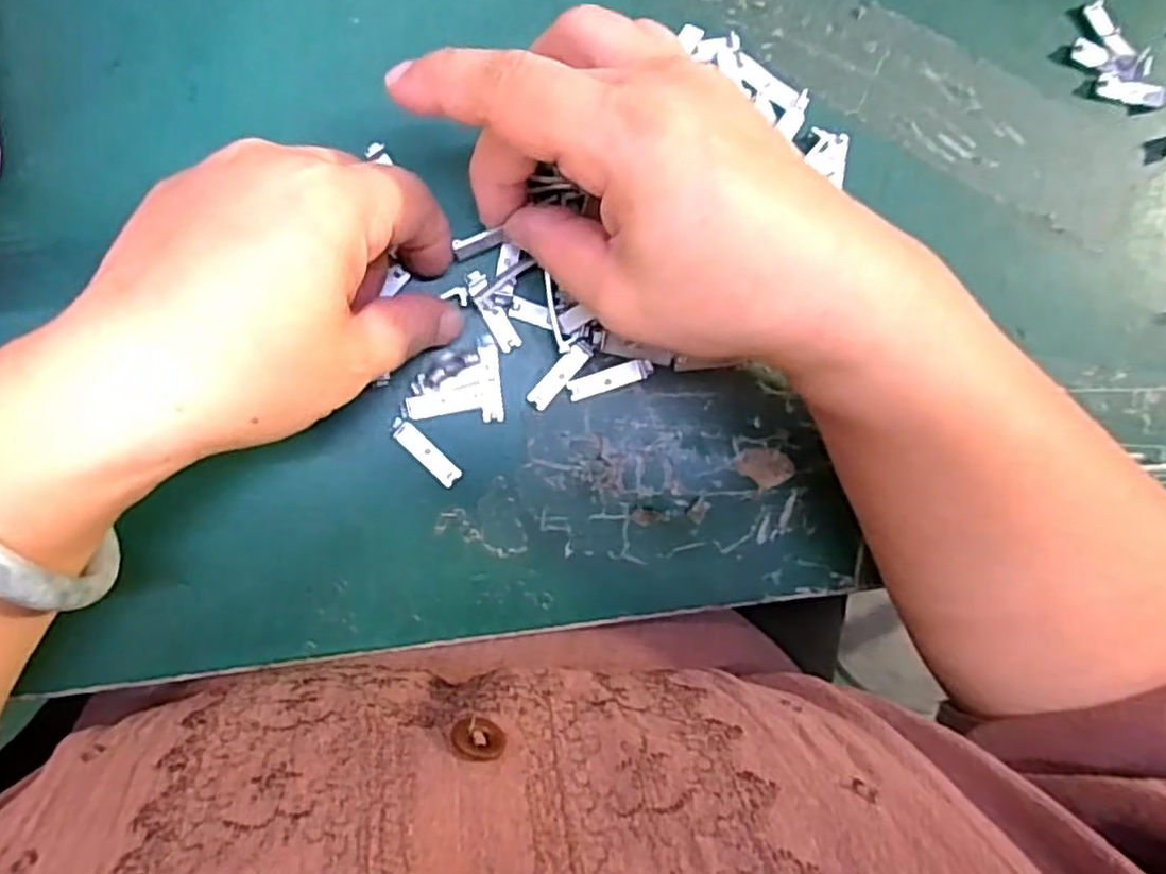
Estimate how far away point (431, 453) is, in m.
0.259
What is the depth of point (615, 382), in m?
0.264
